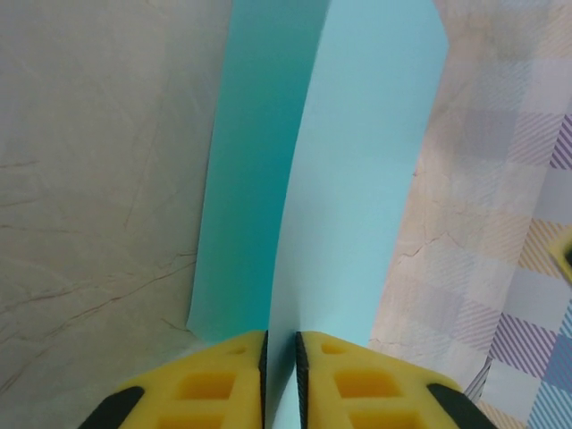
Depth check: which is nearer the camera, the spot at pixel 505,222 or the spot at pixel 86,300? The spot at pixel 86,300
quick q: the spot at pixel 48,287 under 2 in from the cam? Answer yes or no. No
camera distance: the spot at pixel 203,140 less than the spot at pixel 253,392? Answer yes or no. No
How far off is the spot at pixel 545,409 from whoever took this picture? Around 23.2 in
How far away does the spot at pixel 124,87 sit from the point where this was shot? Around 2.7 in
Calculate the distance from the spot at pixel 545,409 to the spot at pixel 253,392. Around 29.8 in
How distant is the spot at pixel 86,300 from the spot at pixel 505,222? Around 16.8 in
